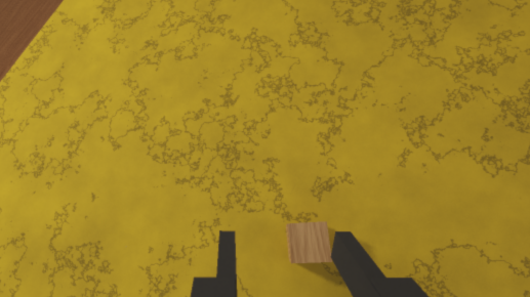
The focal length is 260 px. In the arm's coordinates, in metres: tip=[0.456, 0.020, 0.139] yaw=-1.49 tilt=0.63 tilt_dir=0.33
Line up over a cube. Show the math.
Cube: at (309, 243)
Going straight down, the gripper lands at: (280, 241)
Offset right in the image ≈ 0.025 m
Offset up in the image ≈ -0.001 m
Image right, in the arm's axes = (cos(yaw), sin(yaw)) = (cos(-1.49), sin(-1.49)) = (0.081, -0.997)
Image up, in the arm's axes = (-sin(yaw), cos(yaw)) = (0.997, 0.081)
Move = offset right · image right + offset up · image up = 0.025 · (0.081, -0.997) + (-0.001) · (0.997, 0.081) = (0.001, -0.025) m
Target = tip + move = (0.456, 0.020) + (0.001, -0.025) = (0.457, -0.005) m
Distance to move = √(0.001² + (-0.025)²) = 0.025 m
Lined up before moving (within 0.02 m)? 0.025 ≥ 0.02, so no
